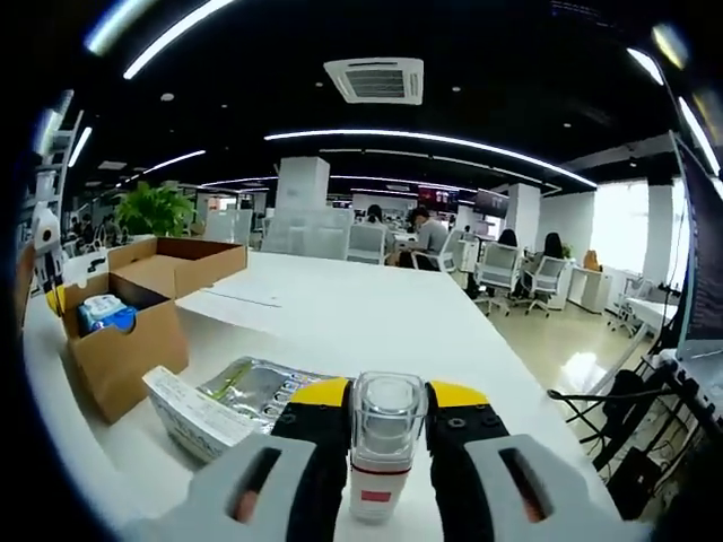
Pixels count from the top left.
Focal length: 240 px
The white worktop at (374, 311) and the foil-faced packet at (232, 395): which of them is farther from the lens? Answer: white worktop
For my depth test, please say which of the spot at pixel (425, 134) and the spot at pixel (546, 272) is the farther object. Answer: spot at pixel (425, 134)
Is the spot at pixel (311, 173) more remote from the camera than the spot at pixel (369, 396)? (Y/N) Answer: Y.
